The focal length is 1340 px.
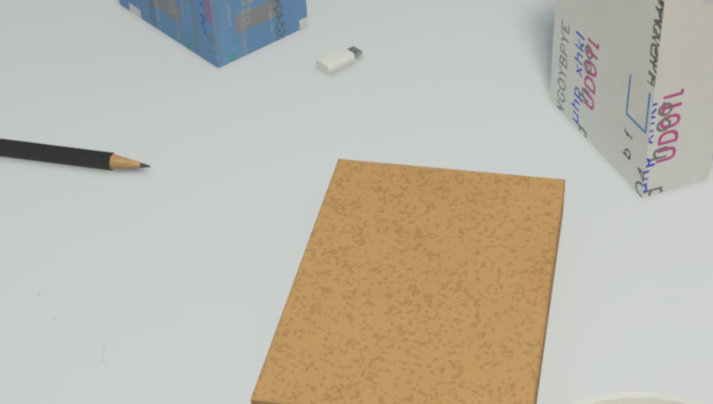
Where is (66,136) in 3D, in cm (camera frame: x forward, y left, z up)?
(67.5, 14.6, 3.3)

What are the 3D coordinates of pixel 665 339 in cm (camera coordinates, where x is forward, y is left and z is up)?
(54.4, -12.6, -5.6)

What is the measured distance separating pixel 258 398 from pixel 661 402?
14.7 cm

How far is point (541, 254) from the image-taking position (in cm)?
55.8

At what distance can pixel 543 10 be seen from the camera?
2.475 ft

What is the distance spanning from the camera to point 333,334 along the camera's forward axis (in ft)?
1.72

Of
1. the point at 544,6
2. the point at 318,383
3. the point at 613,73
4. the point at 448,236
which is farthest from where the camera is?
the point at 544,6

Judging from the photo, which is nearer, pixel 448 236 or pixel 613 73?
pixel 448 236

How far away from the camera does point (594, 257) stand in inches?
23.07

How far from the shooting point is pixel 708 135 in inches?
23.97

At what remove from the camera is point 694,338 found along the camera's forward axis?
0.54 meters

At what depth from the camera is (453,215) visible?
58.1 cm

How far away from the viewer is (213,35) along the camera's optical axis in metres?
0.71

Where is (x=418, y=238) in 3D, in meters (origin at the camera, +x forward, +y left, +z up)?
(0.569, -0.026, -0.016)

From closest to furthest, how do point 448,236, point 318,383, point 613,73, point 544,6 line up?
point 318,383
point 448,236
point 613,73
point 544,6

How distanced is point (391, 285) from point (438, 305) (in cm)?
2.2

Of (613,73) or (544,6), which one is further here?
(544,6)

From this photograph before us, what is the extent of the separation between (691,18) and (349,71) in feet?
0.68

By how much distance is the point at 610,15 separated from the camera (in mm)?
599

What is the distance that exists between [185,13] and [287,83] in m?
0.07

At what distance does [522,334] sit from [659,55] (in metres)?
0.14

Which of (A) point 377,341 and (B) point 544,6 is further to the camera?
(B) point 544,6

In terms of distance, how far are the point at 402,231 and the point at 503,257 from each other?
0.05 meters
